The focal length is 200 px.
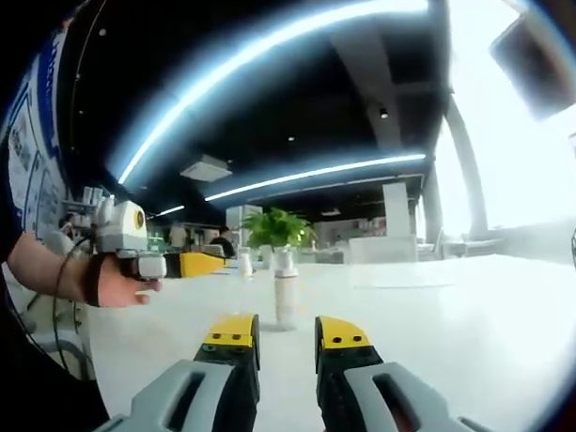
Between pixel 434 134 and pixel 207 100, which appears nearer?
pixel 207 100

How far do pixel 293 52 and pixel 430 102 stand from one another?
6.945ft

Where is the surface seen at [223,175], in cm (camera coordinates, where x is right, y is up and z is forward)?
(-144.2, 91.4, 422.7)

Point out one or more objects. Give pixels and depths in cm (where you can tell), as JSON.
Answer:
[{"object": "potted plant", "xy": [276, 225], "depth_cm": 95.8}, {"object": "small clear container", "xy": [245, 263]}]

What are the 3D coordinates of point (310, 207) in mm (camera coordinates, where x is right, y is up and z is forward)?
(645, 256, 5699)

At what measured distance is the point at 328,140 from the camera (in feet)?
10.787

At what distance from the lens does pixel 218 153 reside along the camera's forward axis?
3.607 m

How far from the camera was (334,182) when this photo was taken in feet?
16.274

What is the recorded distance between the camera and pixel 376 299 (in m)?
0.388

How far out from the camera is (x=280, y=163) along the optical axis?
4.046 meters

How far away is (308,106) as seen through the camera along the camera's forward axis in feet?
8.296

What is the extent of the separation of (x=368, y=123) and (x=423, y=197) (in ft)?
10.536

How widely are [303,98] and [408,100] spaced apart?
1.536 meters

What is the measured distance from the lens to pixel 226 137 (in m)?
3.167

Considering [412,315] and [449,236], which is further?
[449,236]

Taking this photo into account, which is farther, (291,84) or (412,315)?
(291,84)

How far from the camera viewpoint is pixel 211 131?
2.964 m

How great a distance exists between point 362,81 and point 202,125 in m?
2.440
